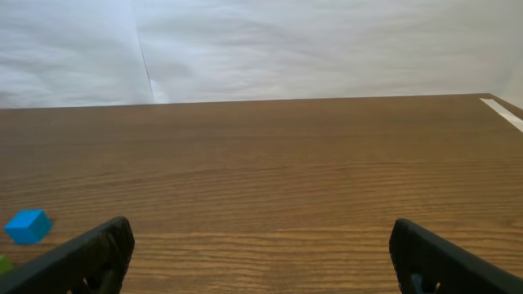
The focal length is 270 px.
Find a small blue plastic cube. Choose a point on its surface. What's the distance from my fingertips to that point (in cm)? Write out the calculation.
Where the fingertips would meet: pixel (261, 232), depth ~ 9.9 cm
Small blue plastic cube: pixel (28, 228), depth ~ 29.7 cm
Ahead = object depth - fingertip depth = 29.7 - 9.9 = 19.8 cm
Right of the fingertips ~ -26.0 cm
Down from the fingertips ~ 5.7 cm
Total distance = sqrt(ahead**2 + right**2 + down**2) = sqrt(19.8**2 + (-26.0)**2 + 5.7**2) = 33.2 cm
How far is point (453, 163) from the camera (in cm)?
41.5
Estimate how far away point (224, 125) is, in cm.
54.5
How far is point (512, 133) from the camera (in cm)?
48.7
